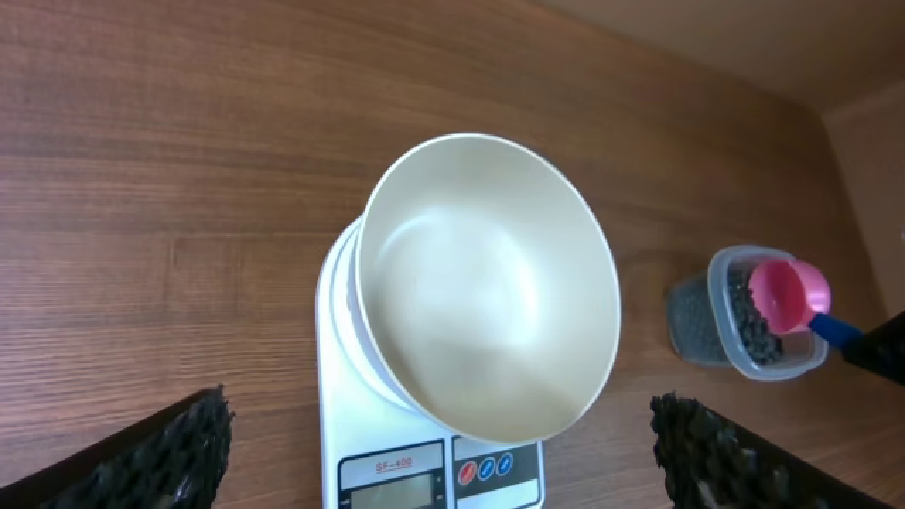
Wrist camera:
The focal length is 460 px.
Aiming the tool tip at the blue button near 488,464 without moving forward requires 2.4 centimetres right and 18.4 centimetres down.
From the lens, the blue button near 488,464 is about 30.2 centimetres away.
